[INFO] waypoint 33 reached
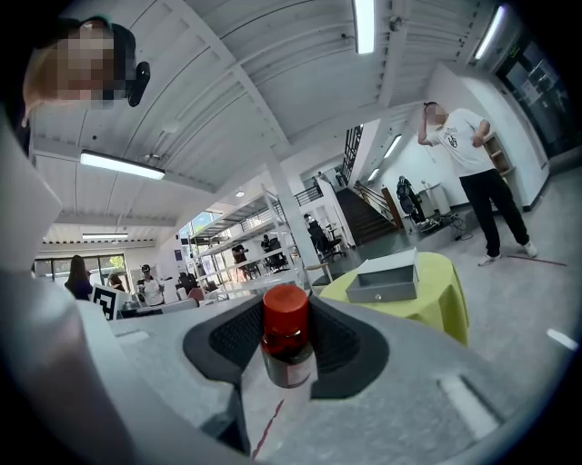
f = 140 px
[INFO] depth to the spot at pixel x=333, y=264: 2.80 meters
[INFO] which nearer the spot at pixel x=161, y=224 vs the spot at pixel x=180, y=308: The spot at pixel x=180, y=308
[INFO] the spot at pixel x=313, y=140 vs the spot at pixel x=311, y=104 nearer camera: The spot at pixel x=311, y=104
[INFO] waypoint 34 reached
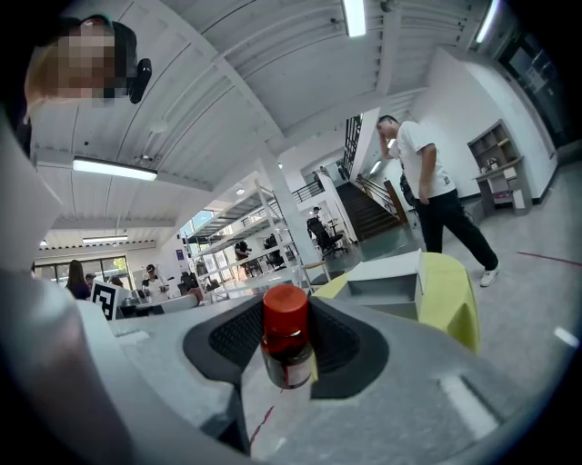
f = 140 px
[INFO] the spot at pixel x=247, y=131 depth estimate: 1.85 meters
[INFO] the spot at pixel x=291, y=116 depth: 1.85 meters
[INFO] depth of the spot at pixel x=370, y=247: 2.55 meters
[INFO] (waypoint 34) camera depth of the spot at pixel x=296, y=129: 2.06 meters
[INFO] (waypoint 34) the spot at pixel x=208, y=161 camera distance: 2.10 meters
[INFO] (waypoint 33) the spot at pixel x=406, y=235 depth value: 2.37 meters
